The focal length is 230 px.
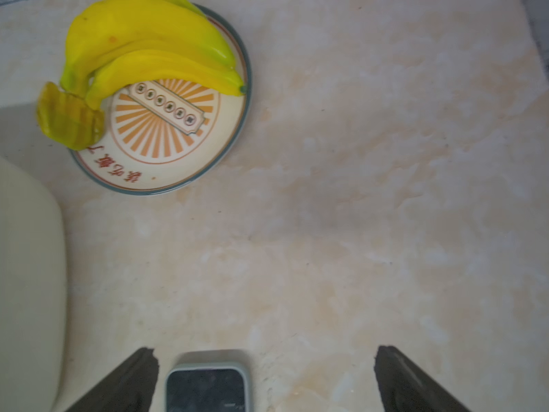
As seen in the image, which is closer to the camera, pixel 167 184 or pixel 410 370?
pixel 410 370

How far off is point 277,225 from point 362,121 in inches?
4.98

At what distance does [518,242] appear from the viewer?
0.198 meters

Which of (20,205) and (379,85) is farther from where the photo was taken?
(379,85)

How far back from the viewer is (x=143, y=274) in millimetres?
219

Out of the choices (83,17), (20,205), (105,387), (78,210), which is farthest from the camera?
(78,210)

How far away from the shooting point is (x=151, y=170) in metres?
0.229

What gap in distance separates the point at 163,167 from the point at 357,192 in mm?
190

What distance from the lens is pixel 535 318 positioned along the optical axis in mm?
187

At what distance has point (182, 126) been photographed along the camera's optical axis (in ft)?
0.787

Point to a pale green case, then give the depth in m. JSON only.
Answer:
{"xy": [207, 387], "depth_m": 0.191}

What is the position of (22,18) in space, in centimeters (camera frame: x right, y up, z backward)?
(-33.2, 23.0, -30.2)

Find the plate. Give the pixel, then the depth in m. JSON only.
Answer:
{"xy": [162, 179], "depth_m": 0.224}

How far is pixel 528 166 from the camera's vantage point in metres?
0.209

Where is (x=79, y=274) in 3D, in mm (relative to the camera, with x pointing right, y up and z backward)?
(-196, -64, -222)

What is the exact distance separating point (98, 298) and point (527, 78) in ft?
1.472

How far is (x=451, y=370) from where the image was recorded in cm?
18.4

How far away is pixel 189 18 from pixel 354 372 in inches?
11.74

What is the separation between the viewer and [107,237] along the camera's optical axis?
9.01 inches
